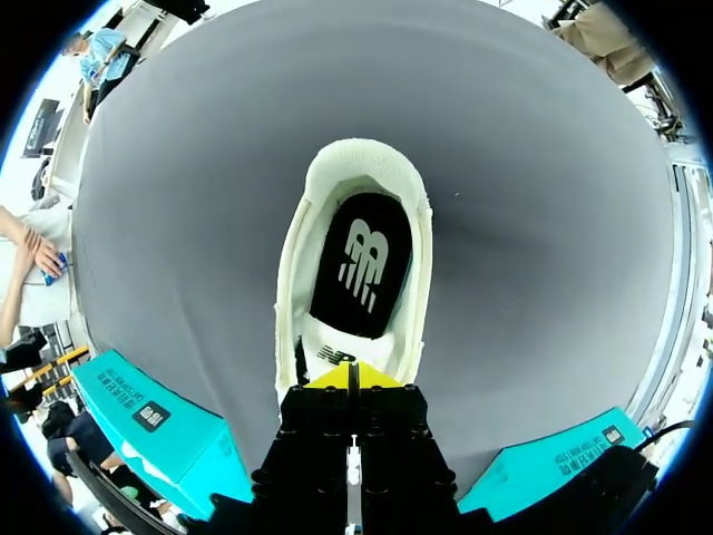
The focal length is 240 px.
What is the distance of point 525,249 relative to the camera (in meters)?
0.178

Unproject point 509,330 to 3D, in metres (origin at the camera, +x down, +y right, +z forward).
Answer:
(0.057, 0.153, 0.192)

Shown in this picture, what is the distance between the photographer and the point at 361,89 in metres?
0.171

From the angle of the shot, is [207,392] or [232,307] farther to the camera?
[207,392]

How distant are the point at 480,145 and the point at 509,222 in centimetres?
7.5

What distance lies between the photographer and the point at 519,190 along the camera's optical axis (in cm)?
17.0

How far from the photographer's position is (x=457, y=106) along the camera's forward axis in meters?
0.164

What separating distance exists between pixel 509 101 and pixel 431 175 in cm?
13.6

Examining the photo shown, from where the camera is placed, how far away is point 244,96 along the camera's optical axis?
181 millimetres

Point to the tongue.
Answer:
(335, 356)

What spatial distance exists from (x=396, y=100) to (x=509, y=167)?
12.1 centimetres

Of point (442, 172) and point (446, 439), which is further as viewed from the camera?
point (446, 439)

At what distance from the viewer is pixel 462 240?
185mm

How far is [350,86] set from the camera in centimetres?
17.1

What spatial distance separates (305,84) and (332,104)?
0.138 feet

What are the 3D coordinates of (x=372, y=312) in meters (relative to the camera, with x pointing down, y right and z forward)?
(0.027, 0.012, 0.157)

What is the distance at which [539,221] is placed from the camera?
0.172 metres

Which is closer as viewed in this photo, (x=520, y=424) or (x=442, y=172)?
(x=442, y=172)
